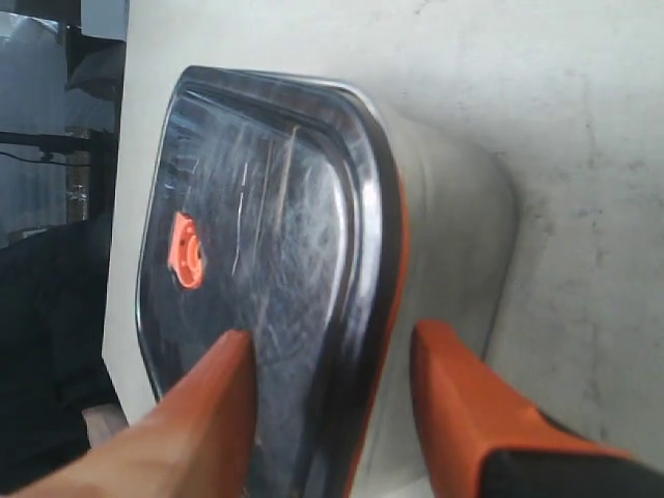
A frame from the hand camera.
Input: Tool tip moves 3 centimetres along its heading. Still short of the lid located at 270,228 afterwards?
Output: Yes
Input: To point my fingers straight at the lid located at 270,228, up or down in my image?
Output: Up
